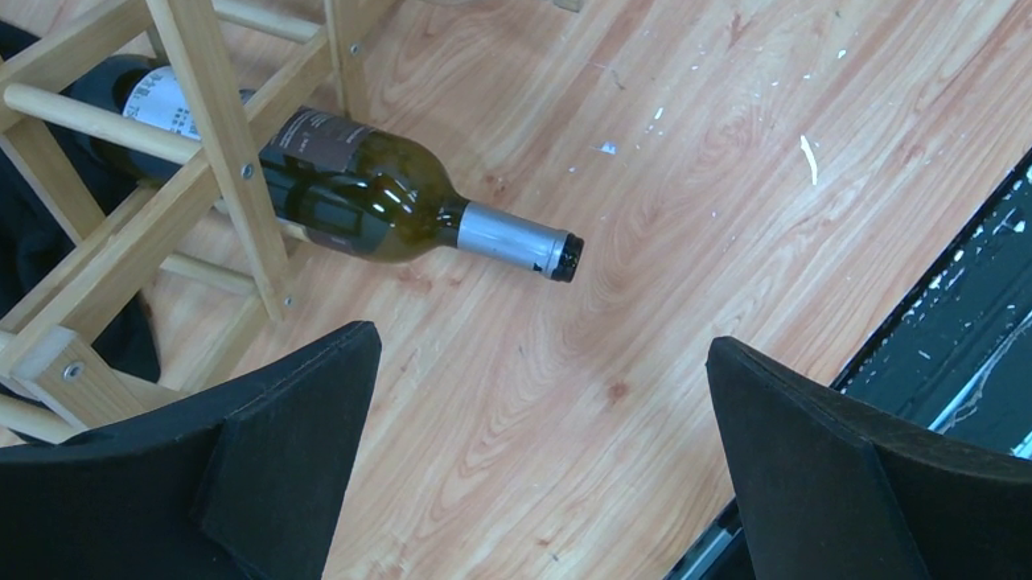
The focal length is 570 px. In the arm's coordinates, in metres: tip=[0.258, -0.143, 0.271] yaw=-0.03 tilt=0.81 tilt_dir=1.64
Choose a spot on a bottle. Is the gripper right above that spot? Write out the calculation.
Bottle: at (368, 197)
Where the gripper would land: (581, 272)
Gap right in the image ≈ -0.108 m
Gap up in the image ≈ 0.045 m
Image right, in the arm's axes = (cos(yaw), sin(yaw)) = (cos(-0.03), sin(-0.03)) = (1.000, -0.030)
Image up, in the arm's axes = (-sin(yaw), cos(yaw)) = (0.030, 1.000)
Move = gap right × image right + gap up × image up = -0.108 × (1.000, -0.030) + 0.045 × (0.030, 1.000) = (-0.107, 0.048) m
Goal = tip + move = (0.258, -0.143) + (-0.107, 0.048) = (0.151, -0.095) m
Distance to move = √((-0.107)² + 0.048²) = 0.117 m
Lined up (within 0.02 m)? 0.117 ≥ 0.02, so no
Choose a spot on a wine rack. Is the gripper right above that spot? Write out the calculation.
Wine rack: at (33, 352)
Where the gripper would land: (581, 272)
Gap right in the image ≈ -0.169 m
Gap up in the image ≈ -0.014 m
Image right, in the arm's axes = (cos(yaw), sin(yaw)) = (cos(-0.03), sin(-0.03)) = (1.000, -0.030)
Image up, in the arm's axes = (-sin(yaw), cos(yaw)) = (0.030, 1.000)
Move = gap right × image right + gap up × image up = -0.169 × (1.000, -0.030) + (-0.014) × (0.030, 1.000) = (-0.169, -0.009) m
Goal = tip + move = (0.258, -0.143) + (-0.169, -0.009) = (0.089, -0.152) m
Distance to move = √((-0.169)² + (-0.009)²) = 0.169 m
Lined up (within 0.02 m)? 0.169 ≥ 0.02, so no
